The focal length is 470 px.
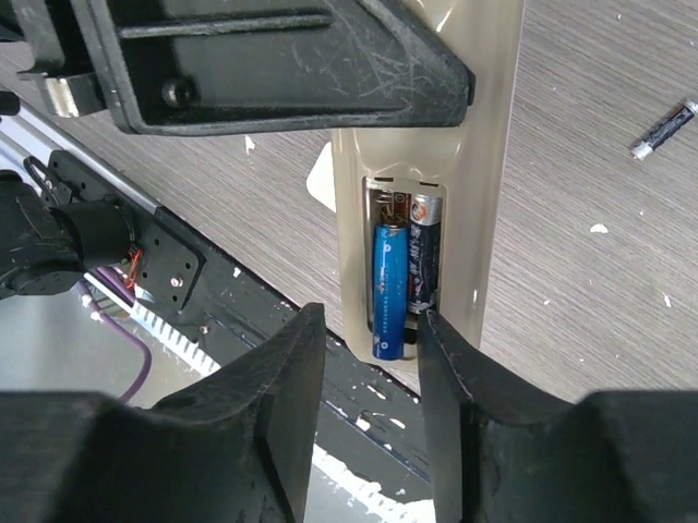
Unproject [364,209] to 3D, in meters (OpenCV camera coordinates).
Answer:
(0.005, -0.015, 0.136)

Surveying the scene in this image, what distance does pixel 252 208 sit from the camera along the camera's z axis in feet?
1.37

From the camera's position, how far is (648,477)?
30mm

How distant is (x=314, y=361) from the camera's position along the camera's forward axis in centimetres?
12.4

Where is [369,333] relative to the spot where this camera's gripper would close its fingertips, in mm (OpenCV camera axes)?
(0, 7, 7)

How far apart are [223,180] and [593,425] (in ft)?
1.37

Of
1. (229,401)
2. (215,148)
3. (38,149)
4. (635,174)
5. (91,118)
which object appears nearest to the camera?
(229,401)

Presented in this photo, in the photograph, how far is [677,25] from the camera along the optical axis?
263mm

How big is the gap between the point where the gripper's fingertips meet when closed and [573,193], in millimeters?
223

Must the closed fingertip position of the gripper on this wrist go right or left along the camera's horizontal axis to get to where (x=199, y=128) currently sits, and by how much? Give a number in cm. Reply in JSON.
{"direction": "left", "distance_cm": 4.4}

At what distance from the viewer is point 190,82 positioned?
0.12 meters

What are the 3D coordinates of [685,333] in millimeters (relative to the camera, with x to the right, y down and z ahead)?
(225, 49, 298)

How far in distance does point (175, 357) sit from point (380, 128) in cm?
44.0

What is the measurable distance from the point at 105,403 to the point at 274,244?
0.38 m

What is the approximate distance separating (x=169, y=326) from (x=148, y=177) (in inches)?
5.87

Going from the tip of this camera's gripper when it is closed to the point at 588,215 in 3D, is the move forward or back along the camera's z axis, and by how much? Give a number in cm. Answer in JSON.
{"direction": "forward", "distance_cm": 15.8}

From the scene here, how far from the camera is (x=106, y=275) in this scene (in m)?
0.51

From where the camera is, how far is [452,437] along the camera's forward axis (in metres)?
0.08

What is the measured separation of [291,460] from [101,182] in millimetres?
456

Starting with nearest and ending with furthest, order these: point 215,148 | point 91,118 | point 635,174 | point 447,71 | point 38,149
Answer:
point 447,71 < point 635,174 < point 215,148 < point 91,118 < point 38,149

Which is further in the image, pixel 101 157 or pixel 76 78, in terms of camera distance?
pixel 101 157

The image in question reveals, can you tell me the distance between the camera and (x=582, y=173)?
0.30 meters

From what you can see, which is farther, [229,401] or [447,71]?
[447,71]

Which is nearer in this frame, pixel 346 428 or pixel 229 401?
pixel 229 401

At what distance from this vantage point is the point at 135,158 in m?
0.46

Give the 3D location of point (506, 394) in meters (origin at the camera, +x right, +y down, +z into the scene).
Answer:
(0.026, 0.022, 0.075)
